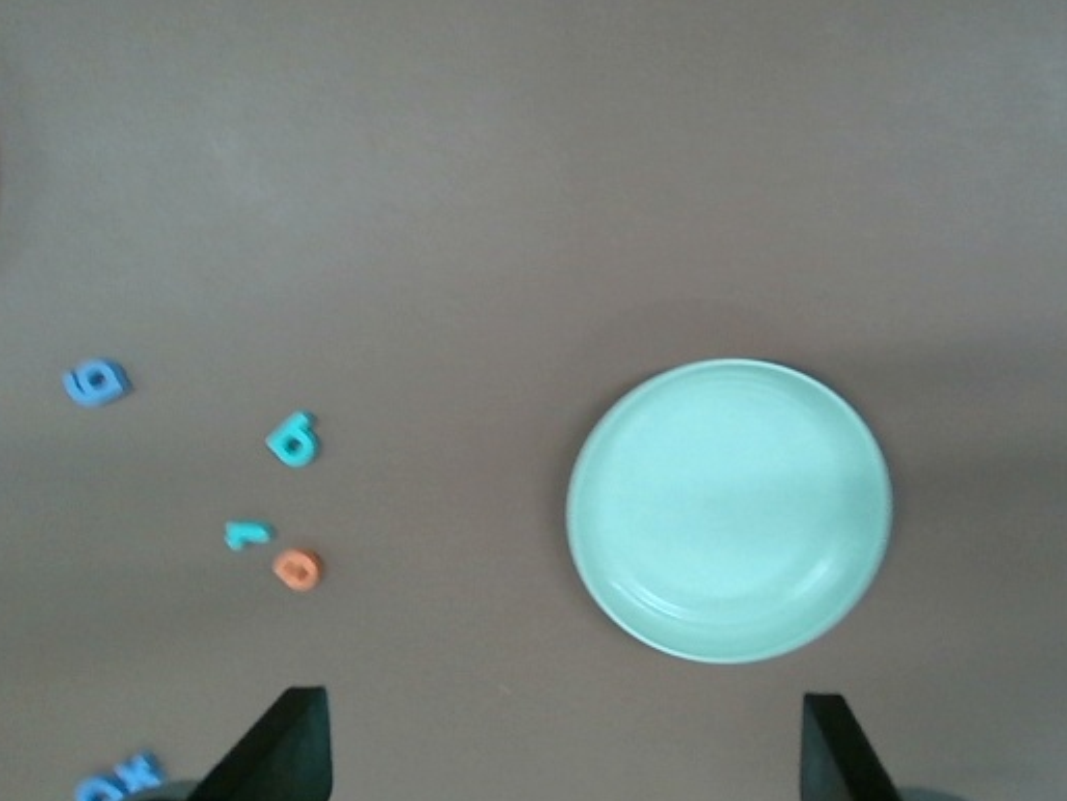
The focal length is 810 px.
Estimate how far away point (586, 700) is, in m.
0.552
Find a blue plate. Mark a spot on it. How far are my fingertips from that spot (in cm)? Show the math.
Where the fingertips would meet: at (572, 710), depth ≈ 16.4 cm
Blue plate: at (729, 509), depth ≈ 51.8 cm
Ahead = object depth - fingertip depth = 51.8 - 16.4 = 35.4 cm
Right of the fingertips ≈ 7.8 cm
Down from the fingertips ≈ -0.1 cm
Distance = √(ahead² + right² + down²) = √(35.4² + 7.8² + (-0.1)²) = 36.2 cm
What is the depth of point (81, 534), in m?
0.524
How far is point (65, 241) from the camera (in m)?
0.483
